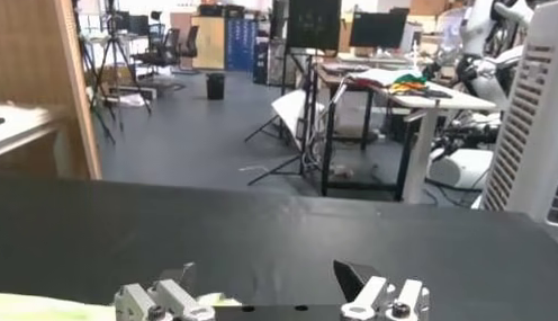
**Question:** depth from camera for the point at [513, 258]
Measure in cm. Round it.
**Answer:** roughly 52 cm

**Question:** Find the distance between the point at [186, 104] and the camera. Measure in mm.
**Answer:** roughly 4950 mm

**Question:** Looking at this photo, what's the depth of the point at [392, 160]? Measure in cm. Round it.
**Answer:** roughly 327 cm

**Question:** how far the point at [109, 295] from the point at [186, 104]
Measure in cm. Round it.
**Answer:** roughly 477 cm

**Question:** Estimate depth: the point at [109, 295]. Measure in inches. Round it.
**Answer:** roughly 15 in

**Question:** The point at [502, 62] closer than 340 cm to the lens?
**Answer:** yes

